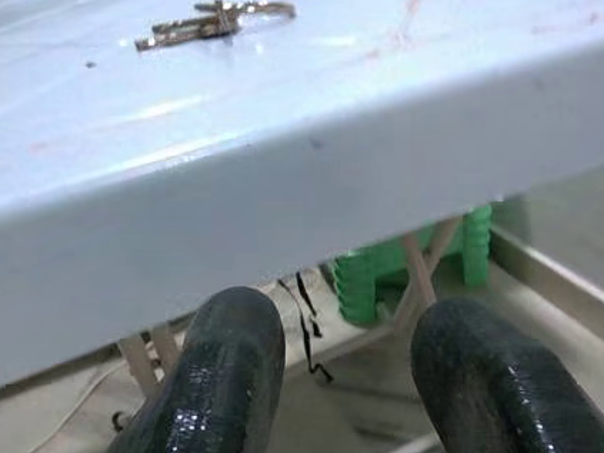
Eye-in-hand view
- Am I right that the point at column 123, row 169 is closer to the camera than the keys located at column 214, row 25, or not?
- Yes.
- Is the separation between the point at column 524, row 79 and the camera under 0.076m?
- No.
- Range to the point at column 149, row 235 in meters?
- 0.151m.
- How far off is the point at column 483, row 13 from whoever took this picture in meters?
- 0.220m.
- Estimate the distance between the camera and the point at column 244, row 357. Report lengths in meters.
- 0.074m.
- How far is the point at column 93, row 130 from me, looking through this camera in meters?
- 0.172m.
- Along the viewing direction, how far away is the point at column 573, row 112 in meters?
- 0.190m.
